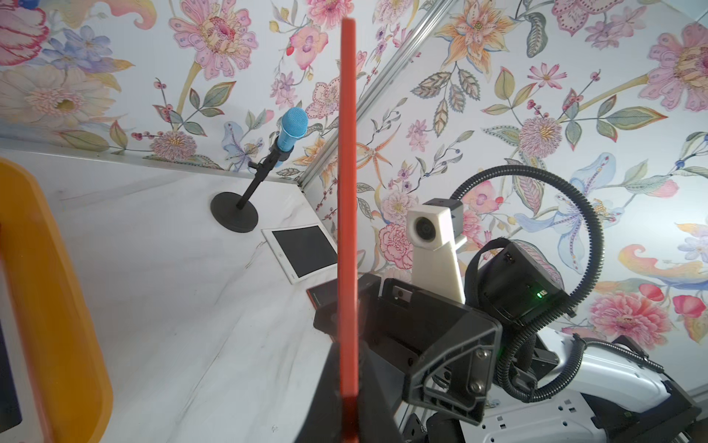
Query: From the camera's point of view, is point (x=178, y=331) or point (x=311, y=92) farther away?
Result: point (x=311, y=92)
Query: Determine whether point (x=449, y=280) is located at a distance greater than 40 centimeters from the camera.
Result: Nope
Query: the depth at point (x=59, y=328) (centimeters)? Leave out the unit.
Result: 26.1
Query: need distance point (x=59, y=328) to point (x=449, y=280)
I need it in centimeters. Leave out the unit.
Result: 39.5
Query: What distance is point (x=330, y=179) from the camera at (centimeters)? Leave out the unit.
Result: 94.9
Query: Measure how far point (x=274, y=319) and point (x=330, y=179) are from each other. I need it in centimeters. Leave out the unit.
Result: 56.3
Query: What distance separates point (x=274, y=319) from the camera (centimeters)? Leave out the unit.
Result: 49.3
